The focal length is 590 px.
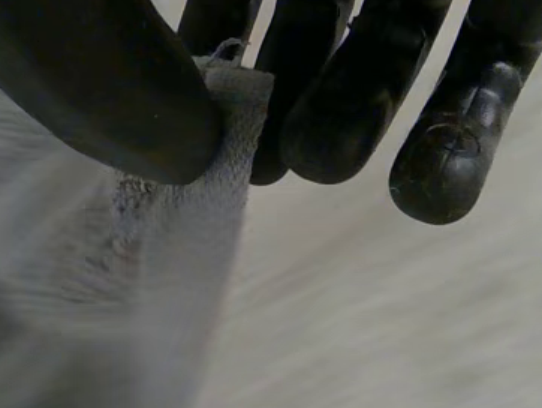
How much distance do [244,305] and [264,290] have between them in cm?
2.7

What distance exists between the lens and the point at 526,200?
57.3 cm

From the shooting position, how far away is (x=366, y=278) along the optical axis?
598mm

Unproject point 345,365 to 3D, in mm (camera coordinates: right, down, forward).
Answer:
(73, 159, 579)

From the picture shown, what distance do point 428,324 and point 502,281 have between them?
3.11 inches

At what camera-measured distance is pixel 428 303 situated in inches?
22.55

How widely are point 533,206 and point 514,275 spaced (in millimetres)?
69

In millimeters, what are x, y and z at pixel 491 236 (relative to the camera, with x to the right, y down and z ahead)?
(212, 31, 573)

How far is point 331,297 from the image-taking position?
0.602 m

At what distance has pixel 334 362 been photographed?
583 millimetres

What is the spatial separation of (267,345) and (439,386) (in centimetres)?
17.3

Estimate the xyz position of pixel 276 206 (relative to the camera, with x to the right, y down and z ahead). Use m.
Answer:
(0.005, 0.003, 0.649)

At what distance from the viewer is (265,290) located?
0.625 m

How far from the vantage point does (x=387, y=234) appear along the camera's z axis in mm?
604

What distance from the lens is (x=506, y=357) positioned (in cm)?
53.9

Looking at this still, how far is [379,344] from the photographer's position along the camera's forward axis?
1.887 ft
